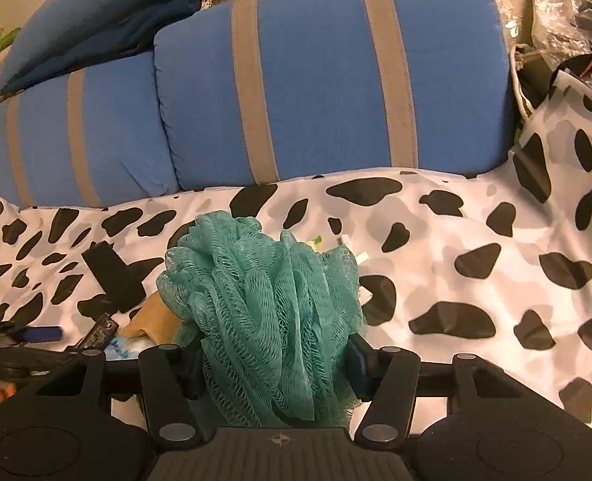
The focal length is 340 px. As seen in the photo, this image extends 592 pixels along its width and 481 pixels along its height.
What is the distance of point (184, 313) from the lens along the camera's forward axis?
119mm

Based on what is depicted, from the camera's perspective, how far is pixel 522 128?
42.1 centimetres

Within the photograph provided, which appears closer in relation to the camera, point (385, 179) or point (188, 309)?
point (188, 309)

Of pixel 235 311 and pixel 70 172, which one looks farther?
pixel 70 172

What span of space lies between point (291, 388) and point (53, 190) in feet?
2.51

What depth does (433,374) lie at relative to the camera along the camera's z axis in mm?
87

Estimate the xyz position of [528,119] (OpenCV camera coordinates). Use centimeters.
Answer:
(32.2, -16.9, 37.8)

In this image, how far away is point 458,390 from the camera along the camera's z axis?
0.234 feet

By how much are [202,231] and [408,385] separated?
9.5cm

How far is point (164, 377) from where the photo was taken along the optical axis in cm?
7.6

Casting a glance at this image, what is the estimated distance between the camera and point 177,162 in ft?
1.97

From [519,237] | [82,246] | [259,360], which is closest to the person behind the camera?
[259,360]

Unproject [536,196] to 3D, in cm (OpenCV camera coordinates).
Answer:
(32.2, -6.1, 37.9)

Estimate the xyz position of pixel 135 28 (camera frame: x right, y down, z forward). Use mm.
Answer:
(-291, -399, 504)

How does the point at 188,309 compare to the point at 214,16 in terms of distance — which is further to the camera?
the point at 214,16

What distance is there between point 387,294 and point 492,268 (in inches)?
4.85

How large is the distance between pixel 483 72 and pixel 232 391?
1.669 ft

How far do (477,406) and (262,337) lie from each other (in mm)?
68

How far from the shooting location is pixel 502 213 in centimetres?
40.5

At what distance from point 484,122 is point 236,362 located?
1.612ft

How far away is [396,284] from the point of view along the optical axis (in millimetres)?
354

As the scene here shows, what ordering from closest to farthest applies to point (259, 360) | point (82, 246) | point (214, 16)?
point (259, 360) < point (214, 16) < point (82, 246)

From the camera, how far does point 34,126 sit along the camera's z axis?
1.862 ft
